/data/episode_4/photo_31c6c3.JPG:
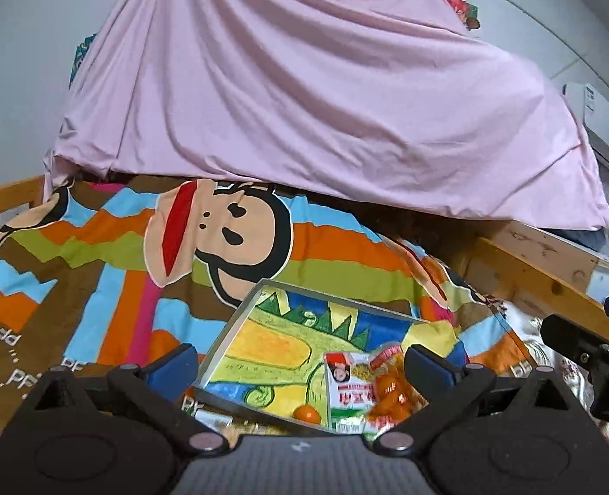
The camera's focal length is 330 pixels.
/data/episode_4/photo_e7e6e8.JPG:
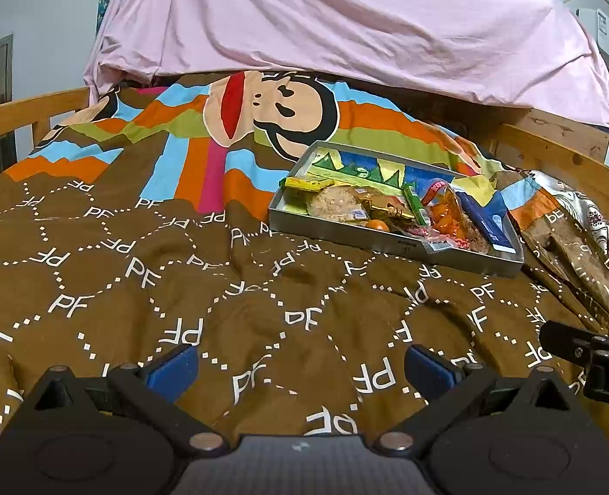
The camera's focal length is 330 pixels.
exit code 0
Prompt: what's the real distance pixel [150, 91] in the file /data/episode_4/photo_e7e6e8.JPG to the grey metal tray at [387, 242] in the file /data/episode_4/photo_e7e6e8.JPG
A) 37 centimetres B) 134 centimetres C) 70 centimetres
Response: C) 70 centimetres

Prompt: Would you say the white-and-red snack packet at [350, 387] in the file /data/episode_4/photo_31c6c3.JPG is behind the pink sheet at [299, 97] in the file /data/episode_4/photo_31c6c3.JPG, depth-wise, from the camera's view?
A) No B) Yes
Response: A) No

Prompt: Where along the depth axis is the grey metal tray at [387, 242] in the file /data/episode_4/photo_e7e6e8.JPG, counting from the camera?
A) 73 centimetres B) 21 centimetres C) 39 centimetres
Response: C) 39 centimetres

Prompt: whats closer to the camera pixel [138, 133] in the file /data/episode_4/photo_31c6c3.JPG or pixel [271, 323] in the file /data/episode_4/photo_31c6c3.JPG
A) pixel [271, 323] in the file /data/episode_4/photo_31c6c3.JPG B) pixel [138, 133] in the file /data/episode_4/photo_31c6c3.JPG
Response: A) pixel [271, 323] in the file /data/episode_4/photo_31c6c3.JPG

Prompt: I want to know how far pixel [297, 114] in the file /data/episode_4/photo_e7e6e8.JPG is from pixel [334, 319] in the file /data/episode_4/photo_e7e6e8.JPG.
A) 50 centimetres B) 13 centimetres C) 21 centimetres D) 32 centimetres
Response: A) 50 centimetres

